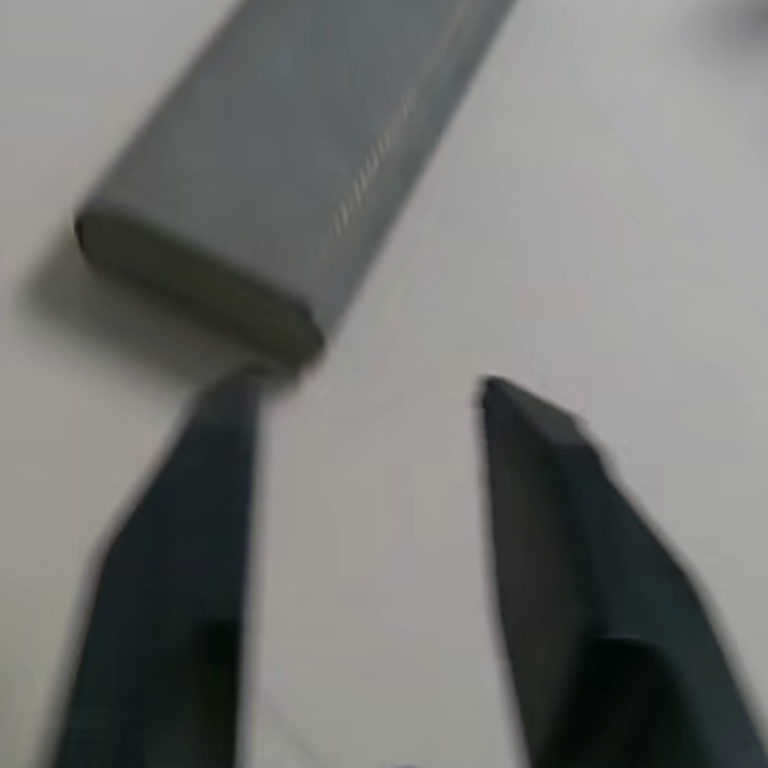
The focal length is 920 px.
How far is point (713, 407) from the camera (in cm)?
21.8
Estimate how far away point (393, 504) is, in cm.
19.6
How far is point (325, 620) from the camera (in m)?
0.183
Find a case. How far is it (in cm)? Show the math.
Location: (316, 89)
Opposite edges: (223, 26), (437, 143)
Size in the image = √((437 − 223)² + (143 − 26)²) = 244 px
True size ≈ 5.7 cm
Depth = focal length × true size / size in the image = 920 × 5.7 / 244 = 21.5 cm
